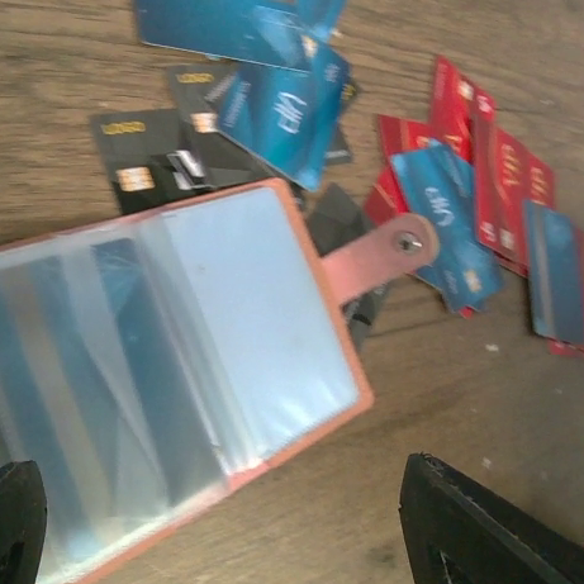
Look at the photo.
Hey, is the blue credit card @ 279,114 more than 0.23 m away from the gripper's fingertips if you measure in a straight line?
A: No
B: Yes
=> A
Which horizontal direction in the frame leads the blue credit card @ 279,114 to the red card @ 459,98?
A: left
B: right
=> B
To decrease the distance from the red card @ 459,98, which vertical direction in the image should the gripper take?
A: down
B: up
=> B
